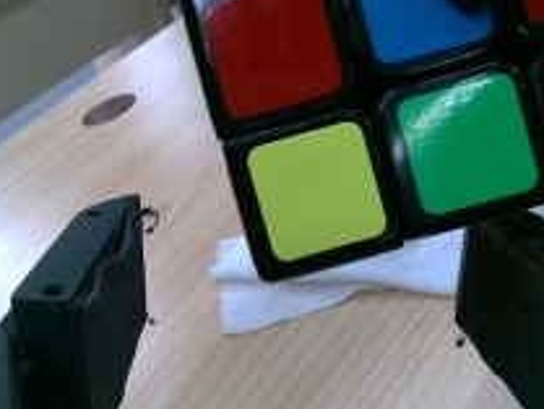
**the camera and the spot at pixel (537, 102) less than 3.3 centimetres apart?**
no

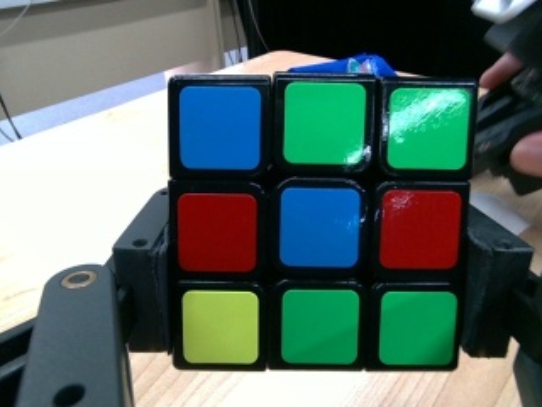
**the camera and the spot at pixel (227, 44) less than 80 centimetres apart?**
no

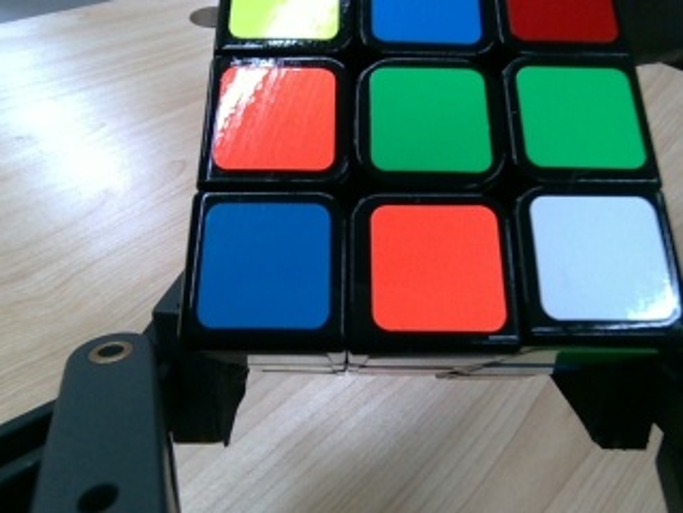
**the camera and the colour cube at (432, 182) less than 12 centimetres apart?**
yes

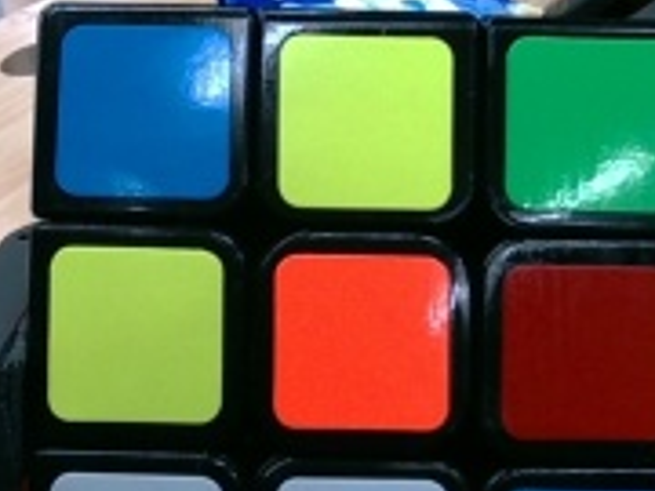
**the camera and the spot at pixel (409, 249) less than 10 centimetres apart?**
yes

